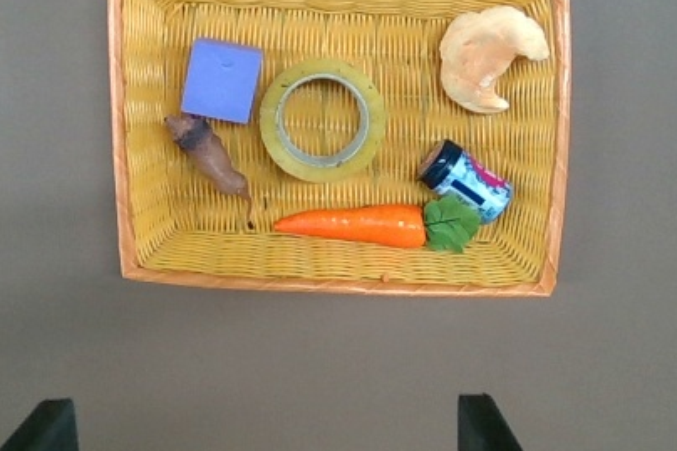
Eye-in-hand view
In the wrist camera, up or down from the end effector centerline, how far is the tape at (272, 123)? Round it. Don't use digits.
five centimetres up
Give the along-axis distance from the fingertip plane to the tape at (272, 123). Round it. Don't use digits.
forty-two centimetres
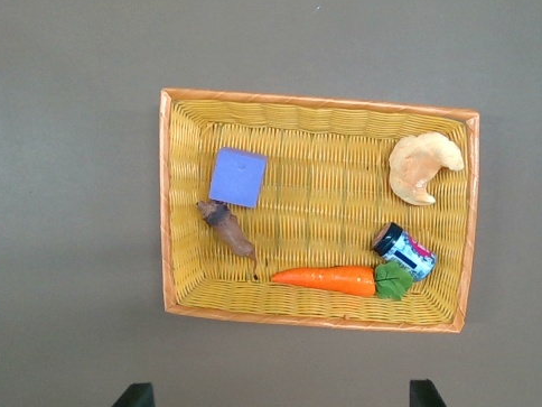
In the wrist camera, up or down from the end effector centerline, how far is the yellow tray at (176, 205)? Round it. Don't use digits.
four centimetres up
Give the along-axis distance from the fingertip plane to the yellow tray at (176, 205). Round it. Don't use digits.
forty centimetres
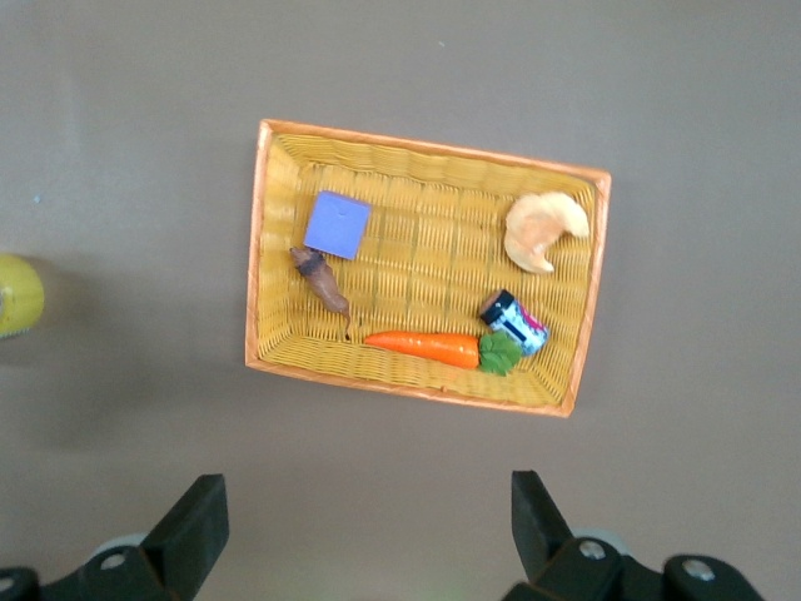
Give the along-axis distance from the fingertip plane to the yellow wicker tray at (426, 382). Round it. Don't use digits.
forty-one centimetres
